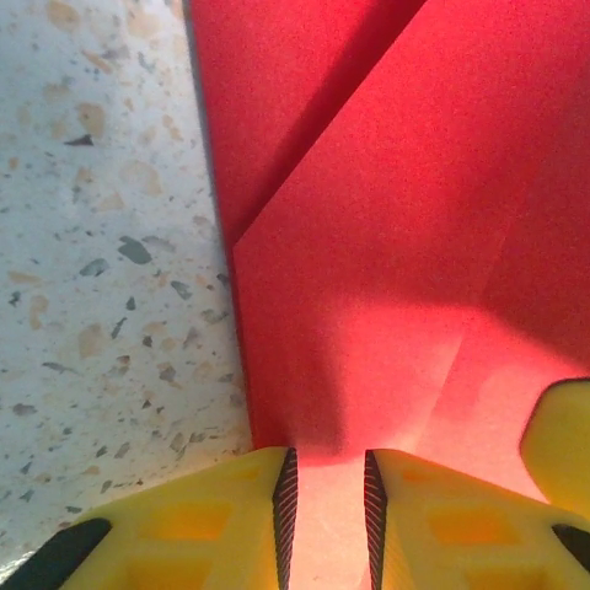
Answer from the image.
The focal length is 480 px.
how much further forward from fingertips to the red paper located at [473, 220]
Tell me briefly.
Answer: 2.0 centimeters or so.
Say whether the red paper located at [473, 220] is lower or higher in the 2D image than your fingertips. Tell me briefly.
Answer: The red paper located at [473, 220] is higher in the 2D image.
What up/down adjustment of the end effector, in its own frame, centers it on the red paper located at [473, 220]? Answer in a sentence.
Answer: The red paper located at [473, 220] is 4.4 centimeters up.
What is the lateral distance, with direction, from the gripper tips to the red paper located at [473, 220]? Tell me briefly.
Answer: 2.6 centimeters right or so.
